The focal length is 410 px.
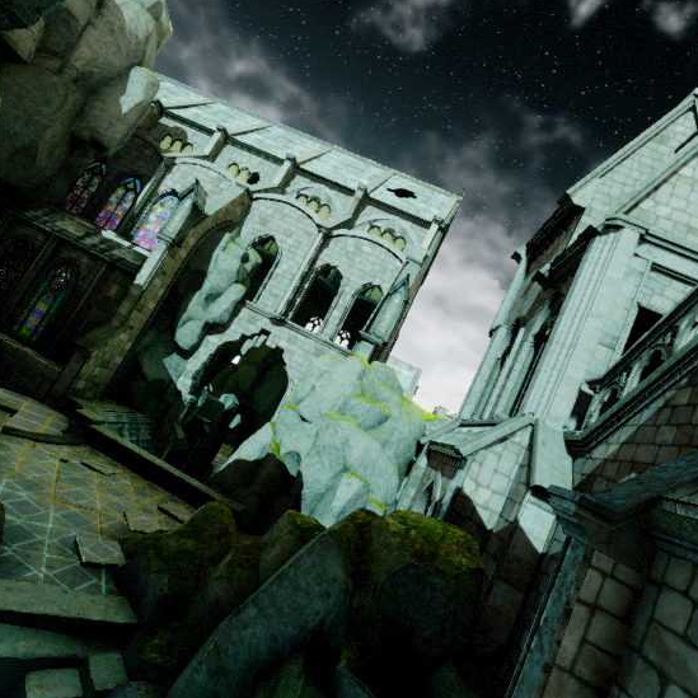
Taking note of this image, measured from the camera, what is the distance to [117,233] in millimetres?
25411

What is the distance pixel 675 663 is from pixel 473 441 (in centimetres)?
587

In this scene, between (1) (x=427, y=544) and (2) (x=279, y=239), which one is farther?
(2) (x=279, y=239)

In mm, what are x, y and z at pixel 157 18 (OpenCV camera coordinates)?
(-12044, -20709, 24780)

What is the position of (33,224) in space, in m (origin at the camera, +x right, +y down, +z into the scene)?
(-17.32, -6.85, 21.80)

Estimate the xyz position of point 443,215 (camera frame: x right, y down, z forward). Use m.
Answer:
(6.92, -9.91, 30.06)

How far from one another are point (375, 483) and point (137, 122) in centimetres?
2608

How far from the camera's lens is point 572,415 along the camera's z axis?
30.5 feet

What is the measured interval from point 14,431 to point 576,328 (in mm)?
17721

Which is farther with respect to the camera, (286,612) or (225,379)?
(225,379)

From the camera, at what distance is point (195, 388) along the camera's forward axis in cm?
2521

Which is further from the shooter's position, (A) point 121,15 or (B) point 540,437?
(A) point 121,15

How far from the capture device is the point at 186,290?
2336cm

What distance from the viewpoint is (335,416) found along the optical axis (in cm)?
1663

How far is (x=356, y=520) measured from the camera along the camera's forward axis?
24.9 ft

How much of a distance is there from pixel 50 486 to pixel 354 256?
18.9 m

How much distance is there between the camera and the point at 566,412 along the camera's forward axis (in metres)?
9.14

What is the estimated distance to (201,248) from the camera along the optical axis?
23.8m

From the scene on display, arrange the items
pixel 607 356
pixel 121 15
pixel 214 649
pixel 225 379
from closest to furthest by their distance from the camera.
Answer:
pixel 214 649 < pixel 607 356 < pixel 121 15 < pixel 225 379

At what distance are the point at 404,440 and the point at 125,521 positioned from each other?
9.82 m

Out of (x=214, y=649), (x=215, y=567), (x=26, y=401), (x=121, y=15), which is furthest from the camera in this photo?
(x=121, y=15)

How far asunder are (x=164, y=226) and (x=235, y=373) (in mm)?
18247

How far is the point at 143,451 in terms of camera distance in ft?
54.1
